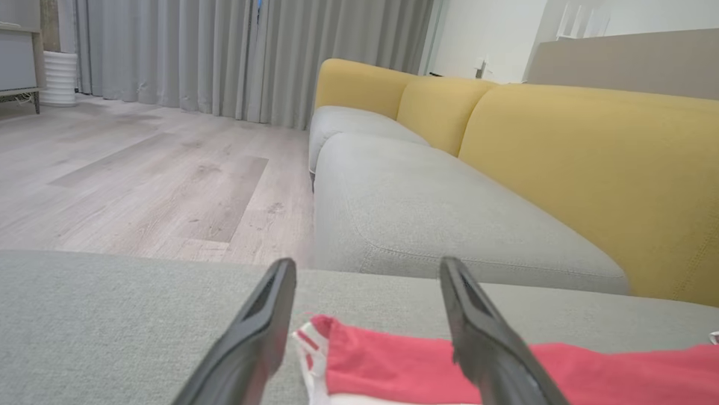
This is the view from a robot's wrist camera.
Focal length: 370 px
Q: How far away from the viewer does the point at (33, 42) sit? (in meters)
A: 2.191 m
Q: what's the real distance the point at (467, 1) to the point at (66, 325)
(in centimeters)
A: 300.5 cm
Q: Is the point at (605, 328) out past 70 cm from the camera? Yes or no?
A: no
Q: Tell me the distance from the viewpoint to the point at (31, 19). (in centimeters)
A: 251.1 cm
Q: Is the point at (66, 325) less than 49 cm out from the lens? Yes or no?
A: yes
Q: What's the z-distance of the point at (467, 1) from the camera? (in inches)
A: 105.1 in
